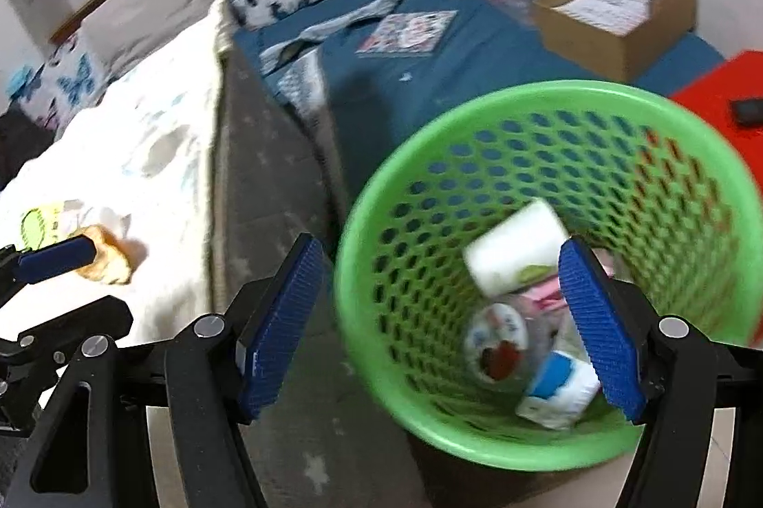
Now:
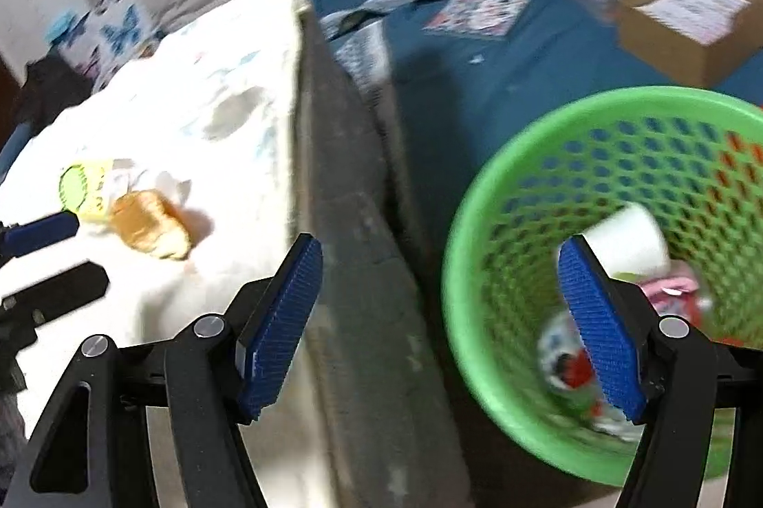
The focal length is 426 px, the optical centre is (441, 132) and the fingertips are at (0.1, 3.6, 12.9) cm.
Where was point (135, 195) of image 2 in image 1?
[84, 231]
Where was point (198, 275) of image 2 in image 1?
[137, 296]
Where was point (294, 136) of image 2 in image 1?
[212, 166]
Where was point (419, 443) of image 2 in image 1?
[353, 444]
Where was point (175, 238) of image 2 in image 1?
[118, 266]
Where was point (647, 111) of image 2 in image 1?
[531, 108]
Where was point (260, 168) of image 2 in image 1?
[184, 198]
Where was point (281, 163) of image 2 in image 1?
[200, 192]
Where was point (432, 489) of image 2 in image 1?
[376, 488]
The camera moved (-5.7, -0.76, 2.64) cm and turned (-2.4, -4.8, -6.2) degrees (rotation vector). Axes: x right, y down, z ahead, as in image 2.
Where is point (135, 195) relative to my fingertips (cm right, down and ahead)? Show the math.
In image 1: (84, 231)
Lens distortion: too large to triangulate
Depth by eye ≈ 25.6 cm
Right of the camera ≈ -23.0 cm
Down from the camera ≈ 4.8 cm
Offset = (right, down, depth) − fingertips = (-23.0, 4.8, 25.6) − (0.1, 3.6, 12.9) = (-23.1, 1.2, 12.7) cm
Between the fingers? no
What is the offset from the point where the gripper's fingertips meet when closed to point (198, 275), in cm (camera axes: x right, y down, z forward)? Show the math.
In image 1: (137, 296)
Lens distortion: too large to triangulate
Depth by eye ≈ 24.2 cm
Right of the camera ≈ -16.5 cm
Down from the camera ≈ 9.8 cm
Offset = (right, down, depth) − fingertips = (-16.5, 9.8, 24.2) − (0.1, 3.6, 12.9) = (-16.6, 6.2, 11.3) cm
Between the fingers? no
